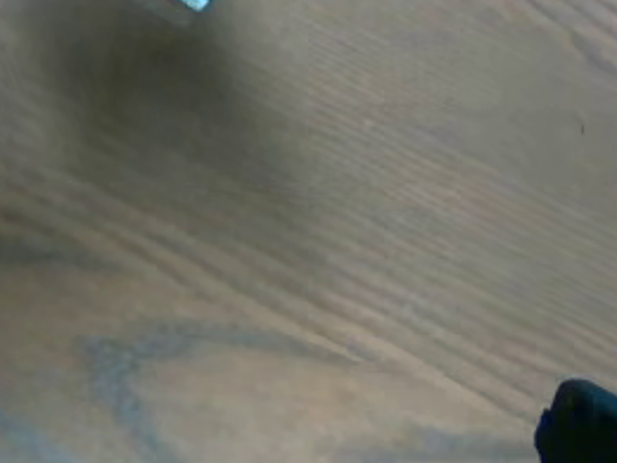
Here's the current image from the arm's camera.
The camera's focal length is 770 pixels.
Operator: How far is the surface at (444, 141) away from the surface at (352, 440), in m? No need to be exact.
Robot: 0.13 m
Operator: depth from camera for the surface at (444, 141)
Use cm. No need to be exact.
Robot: 36 cm
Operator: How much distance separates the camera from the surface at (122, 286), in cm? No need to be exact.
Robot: 28 cm
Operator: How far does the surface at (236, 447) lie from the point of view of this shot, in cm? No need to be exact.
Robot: 29 cm
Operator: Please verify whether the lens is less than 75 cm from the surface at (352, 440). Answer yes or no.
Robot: Yes
